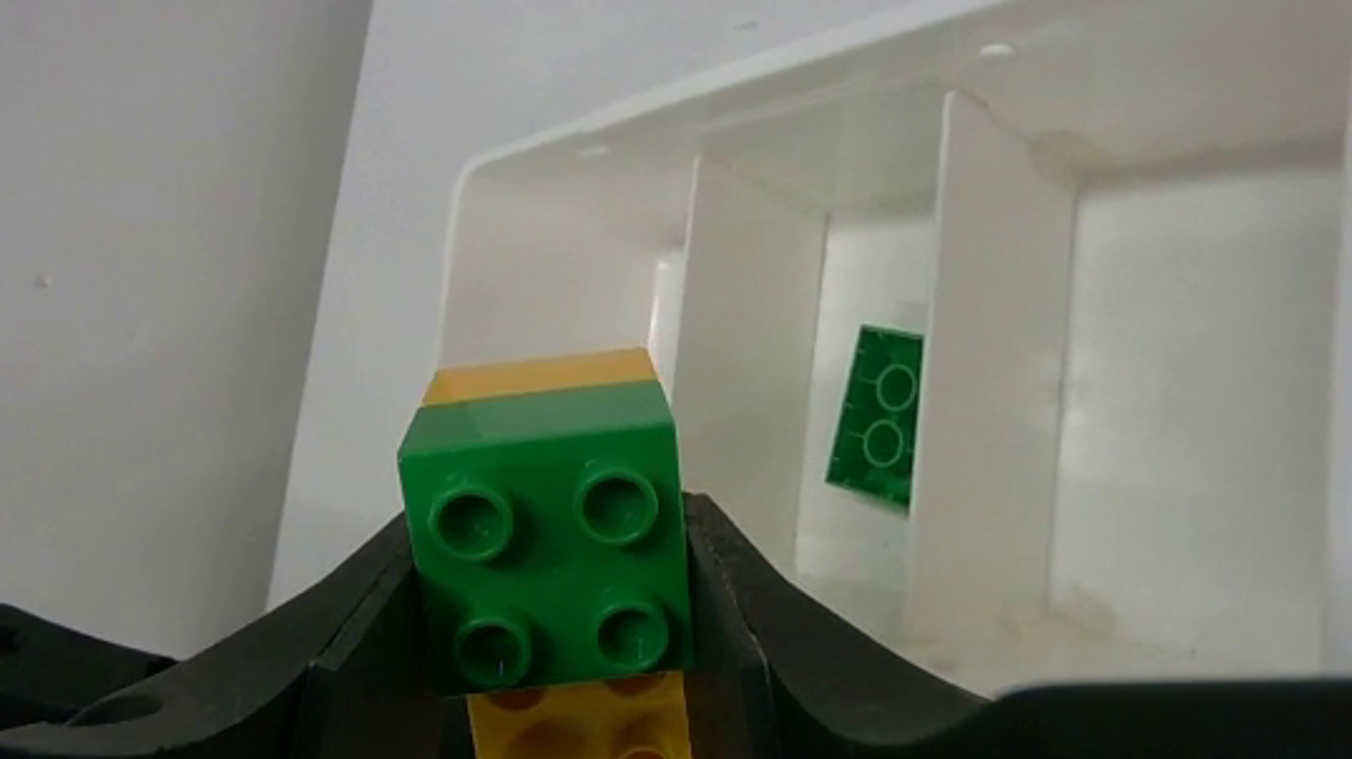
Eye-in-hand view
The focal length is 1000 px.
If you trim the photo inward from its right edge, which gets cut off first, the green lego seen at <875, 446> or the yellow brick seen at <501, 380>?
The green lego.
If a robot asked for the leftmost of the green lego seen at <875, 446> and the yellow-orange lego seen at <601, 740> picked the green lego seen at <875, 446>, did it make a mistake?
Yes.
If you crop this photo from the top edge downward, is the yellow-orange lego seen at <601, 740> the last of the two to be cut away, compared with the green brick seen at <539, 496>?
Yes.
